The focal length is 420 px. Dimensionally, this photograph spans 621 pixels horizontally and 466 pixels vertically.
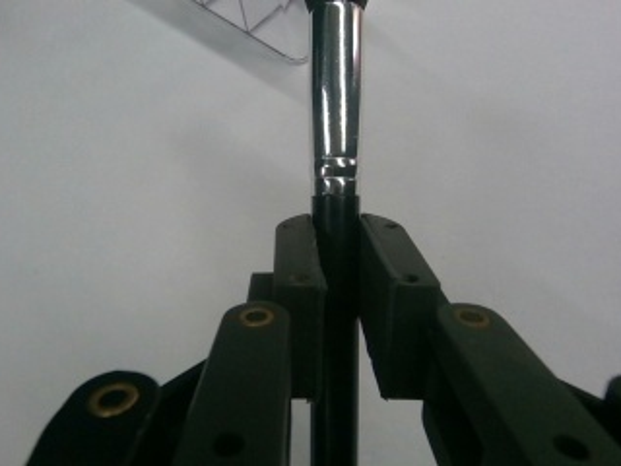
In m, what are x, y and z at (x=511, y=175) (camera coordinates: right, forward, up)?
(0.097, 0.206, 0.028)

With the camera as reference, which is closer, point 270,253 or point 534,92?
point 270,253

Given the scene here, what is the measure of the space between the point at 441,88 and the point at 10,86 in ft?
0.845

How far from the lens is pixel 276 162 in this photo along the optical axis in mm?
218

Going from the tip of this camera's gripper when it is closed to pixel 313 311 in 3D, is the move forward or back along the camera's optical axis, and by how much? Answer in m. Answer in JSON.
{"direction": "back", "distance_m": 0.038}

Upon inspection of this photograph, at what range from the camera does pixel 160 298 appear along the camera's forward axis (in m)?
0.191

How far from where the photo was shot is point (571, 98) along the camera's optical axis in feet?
0.730

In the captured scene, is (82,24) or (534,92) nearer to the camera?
(534,92)

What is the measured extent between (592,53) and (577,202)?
3.79 inches

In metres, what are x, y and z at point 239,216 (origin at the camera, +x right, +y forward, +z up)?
(-0.035, 0.206, 0.008)

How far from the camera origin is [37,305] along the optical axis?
19.3 centimetres

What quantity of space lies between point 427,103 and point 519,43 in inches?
2.66

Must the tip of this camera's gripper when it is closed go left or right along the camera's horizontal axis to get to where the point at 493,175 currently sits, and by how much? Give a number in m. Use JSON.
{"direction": "right", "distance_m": 0.084}

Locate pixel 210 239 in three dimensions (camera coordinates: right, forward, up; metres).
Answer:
(-0.048, 0.202, -0.003)

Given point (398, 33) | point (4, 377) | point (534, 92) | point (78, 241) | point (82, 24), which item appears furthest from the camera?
point (82, 24)

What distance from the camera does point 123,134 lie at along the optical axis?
0.231 meters

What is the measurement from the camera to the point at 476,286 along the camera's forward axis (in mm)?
185

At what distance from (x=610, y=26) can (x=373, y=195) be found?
171 mm

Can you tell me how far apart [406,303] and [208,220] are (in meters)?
0.148

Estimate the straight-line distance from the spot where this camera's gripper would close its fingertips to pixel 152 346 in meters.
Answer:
0.110

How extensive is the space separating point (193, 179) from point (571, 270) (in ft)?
0.597

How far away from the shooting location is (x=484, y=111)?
22.3 centimetres

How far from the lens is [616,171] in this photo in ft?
0.668

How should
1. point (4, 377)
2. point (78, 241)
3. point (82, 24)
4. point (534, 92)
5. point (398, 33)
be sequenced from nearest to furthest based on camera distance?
point (4, 377) < point (78, 241) < point (534, 92) < point (398, 33) < point (82, 24)

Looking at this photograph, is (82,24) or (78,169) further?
(82,24)

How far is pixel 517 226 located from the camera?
0.196 metres

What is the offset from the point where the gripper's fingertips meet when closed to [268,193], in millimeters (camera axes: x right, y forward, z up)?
(-26, 98, 28)
